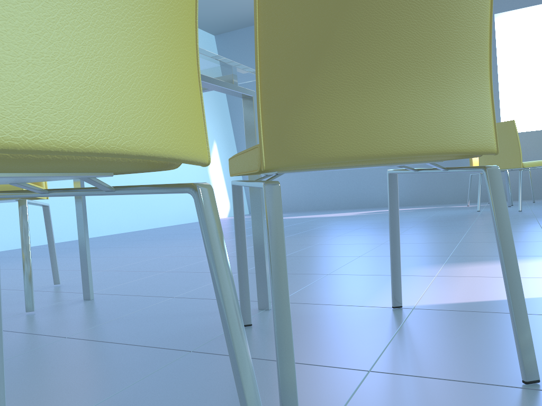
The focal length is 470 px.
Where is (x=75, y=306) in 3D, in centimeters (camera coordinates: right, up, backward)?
(-58, -31, -139)

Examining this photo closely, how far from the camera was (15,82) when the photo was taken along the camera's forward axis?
0.27m

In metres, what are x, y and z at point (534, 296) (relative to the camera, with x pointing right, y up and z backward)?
(0.63, -0.22, -1.13)

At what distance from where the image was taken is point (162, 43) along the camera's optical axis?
15.2 inches

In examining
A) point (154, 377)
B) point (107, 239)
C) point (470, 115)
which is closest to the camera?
point (470, 115)

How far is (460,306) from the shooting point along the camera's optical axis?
1086mm

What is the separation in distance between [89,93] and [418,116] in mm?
485

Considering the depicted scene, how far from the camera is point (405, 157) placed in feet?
2.29

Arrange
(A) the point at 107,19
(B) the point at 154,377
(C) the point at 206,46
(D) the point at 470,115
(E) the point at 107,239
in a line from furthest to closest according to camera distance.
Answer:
(C) the point at 206,46 → (E) the point at 107,239 → (B) the point at 154,377 → (D) the point at 470,115 → (A) the point at 107,19

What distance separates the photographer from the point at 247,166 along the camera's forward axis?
2.54 ft

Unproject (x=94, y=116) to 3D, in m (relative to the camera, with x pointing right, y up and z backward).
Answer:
(-0.12, 0.06, -0.31)

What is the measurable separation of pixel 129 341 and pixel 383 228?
7.60ft

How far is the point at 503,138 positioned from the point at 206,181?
329 cm

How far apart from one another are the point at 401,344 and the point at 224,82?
0.66 m

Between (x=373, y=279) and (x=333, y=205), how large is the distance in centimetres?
443

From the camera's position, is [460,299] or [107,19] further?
[460,299]

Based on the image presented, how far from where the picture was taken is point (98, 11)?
32 centimetres

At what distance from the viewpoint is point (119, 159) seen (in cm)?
38

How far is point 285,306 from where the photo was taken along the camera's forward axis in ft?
2.05

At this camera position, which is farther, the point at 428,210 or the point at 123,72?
the point at 428,210

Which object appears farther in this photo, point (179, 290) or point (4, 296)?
point (4, 296)

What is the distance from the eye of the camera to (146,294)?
4.92ft

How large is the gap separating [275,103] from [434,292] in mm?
826
